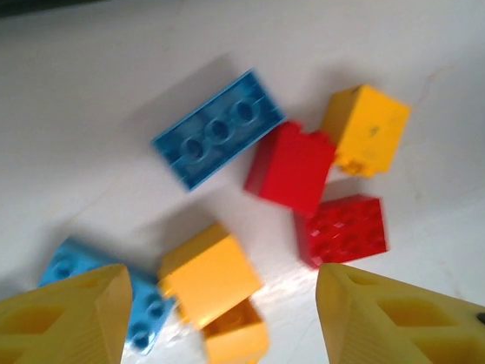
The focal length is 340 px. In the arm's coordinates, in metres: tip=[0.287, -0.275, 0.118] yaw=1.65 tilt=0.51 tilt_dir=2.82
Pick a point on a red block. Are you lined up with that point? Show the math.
Red block: pixel (291, 168)
Where the gripper would land: (184, 221)
Error right in the picture ≈ 0.050 m
Error up in the picture ≈ 0.029 m
Picture right, in the arm's axes = (cos(yaw), sin(yaw)) = (cos(1.65), sin(1.65)) = (-0.079, 0.997)
Picture up, in the arm's axes = (-sin(yaw), cos(yaw)) = (-0.997, -0.079)
Move = error right × picture right + error up × picture up = 0.050 × (-0.079, 0.997) + 0.029 × (-0.997, -0.079) = (-0.033, 0.048) m
Target = tip + move = (0.287, -0.275) + (-0.033, 0.048) = (0.254, -0.227) m
Distance to move = √((-0.033)² + 0.048²) = 0.058 m
Lined up (within 0.02 m)? 0.058 ≥ 0.02, so no
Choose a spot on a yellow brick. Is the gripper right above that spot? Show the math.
Yellow brick: pixel (209, 273)
Where the gripper would land: (184, 221)
Error right in the picture ≈ 0.008 m
Error up in the picture ≈ -0.020 m
Picture right, in the arm's axes = (cos(yaw), sin(yaw)) = (cos(1.65), sin(1.65)) = (-0.079, 0.997)
Picture up, in the arm's axes = (-sin(yaw), cos(yaw)) = (-0.997, -0.079)
Move = error right × picture right + error up × picture up = 0.008 × (-0.079, 0.997) + (-0.020) × (-0.997, -0.079) = (0.019, 0.010) m
Target = tip + move = (0.287, -0.275) + (0.019, 0.010) = (0.306, -0.265) m
Distance to move = √(0.019² + 0.010²) = 0.021 m
Lined up (within 0.02 m)? 0.021 ≥ 0.02, so no
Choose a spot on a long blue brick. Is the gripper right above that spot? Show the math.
Long blue brick: pixel (217, 128)
Where the gripper would land: (184, 221)
Error right in the picture ≈ 0.015 m
Error up in the picture ≈ 0.050 m
Picture right, in the arm's axes = (cos(yaw), sin(yaw)) = (cos(1.65), sin(1.65)) = (-0.079, 0.997)
Picture up, in the arm's axes = (-sin(yaw), cos(yaw)) = (-0.997, -0.079)
Move = error right × picture right + error up × picture up = 0.015 × (-0.079, 0.997) + 0.050 × (-0.997, -0.079) = (-0.051, 0.011) m
Target = tip + move = (0.287, -0.275) + (-0.051, 0.011) = (0.236, -0.264) m
Distance to move = √((-0.051)² + 0.011²) = 0.052 m
Lined up (within 0.02 m)? 0.052 ≥ 0.02, so no
